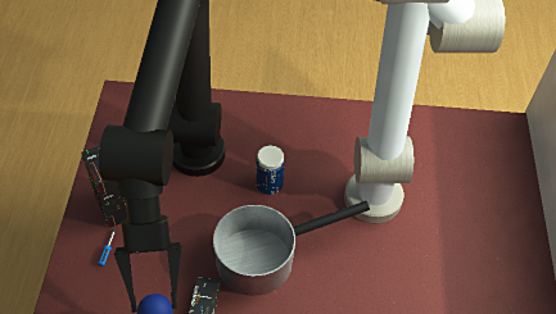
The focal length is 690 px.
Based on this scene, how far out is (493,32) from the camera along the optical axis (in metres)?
1.24

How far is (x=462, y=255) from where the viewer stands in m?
1.53

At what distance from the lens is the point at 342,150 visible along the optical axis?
169.8 cm

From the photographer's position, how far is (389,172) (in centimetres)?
144.7

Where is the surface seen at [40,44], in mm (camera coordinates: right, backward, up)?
(-936, -2745, 445)

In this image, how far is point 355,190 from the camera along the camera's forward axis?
1585mm

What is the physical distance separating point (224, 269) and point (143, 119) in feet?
1.26

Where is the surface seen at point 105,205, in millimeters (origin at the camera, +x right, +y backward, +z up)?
(-367, -1476, -104)

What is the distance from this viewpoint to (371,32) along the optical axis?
2.85m

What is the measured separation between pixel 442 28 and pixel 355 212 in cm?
42.4

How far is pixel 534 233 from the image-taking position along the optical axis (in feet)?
5.15

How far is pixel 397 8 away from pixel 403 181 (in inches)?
16.05

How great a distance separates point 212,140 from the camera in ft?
5.06
